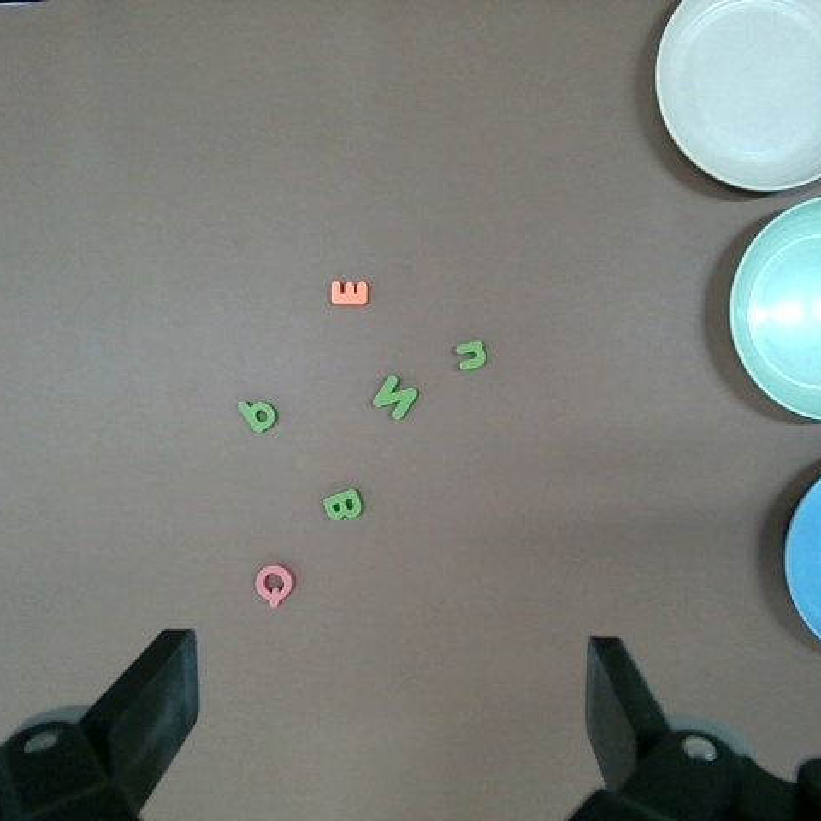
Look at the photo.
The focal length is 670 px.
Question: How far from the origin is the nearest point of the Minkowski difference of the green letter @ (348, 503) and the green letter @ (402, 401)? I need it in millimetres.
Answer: 75

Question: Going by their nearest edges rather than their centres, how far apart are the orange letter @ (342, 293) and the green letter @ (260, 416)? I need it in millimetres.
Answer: 107

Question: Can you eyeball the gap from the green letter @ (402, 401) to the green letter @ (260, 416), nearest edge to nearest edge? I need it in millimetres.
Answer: 88

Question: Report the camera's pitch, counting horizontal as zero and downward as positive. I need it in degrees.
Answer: 88

